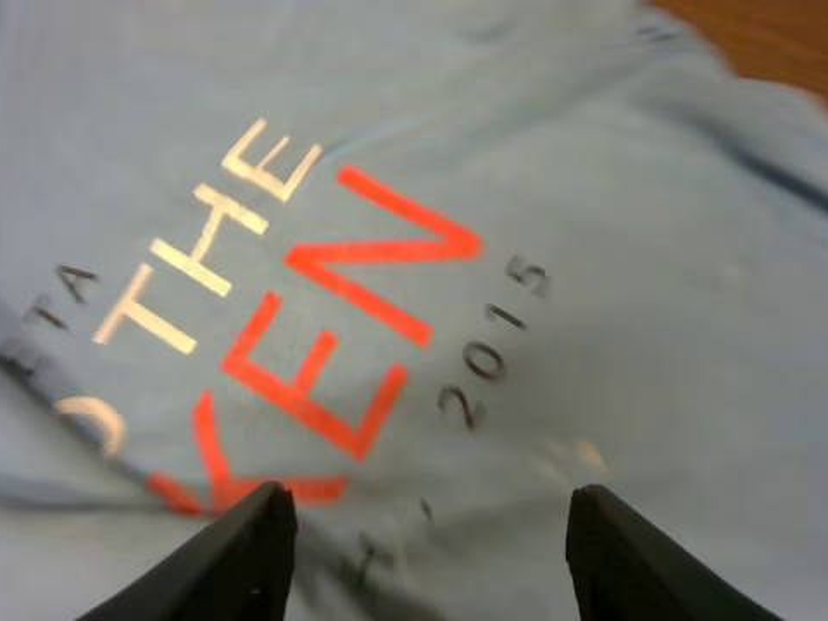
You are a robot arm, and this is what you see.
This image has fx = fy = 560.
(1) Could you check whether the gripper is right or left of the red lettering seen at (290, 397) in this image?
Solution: Right.
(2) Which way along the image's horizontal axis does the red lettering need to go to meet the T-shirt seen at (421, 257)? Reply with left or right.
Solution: Right.
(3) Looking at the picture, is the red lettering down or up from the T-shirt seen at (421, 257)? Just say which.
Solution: Down.
